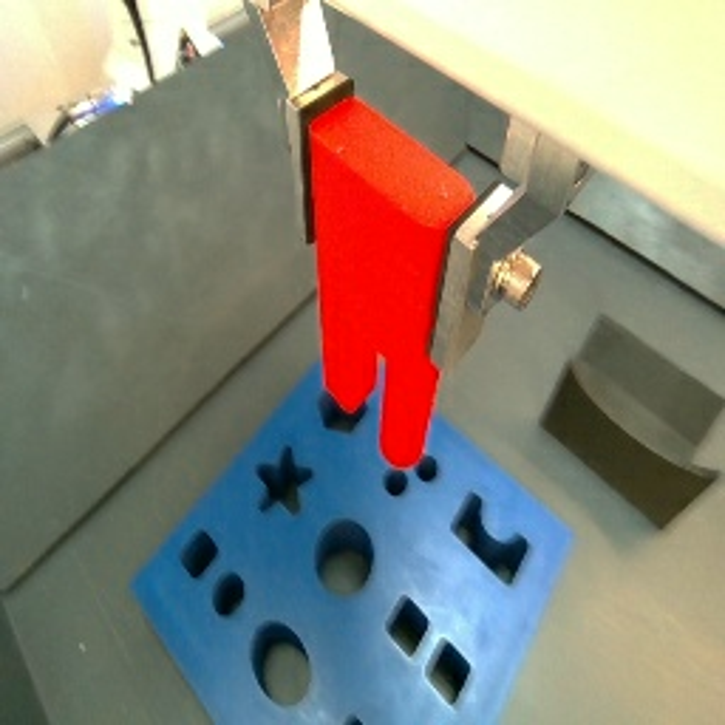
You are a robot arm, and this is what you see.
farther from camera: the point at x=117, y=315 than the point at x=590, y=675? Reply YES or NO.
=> YES
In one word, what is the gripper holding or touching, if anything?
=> block
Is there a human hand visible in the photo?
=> no
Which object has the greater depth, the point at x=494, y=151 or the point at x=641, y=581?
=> point at x=494, y=151
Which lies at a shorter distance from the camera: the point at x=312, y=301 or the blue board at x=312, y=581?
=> blue board at x=312, y=581
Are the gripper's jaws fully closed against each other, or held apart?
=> held apart
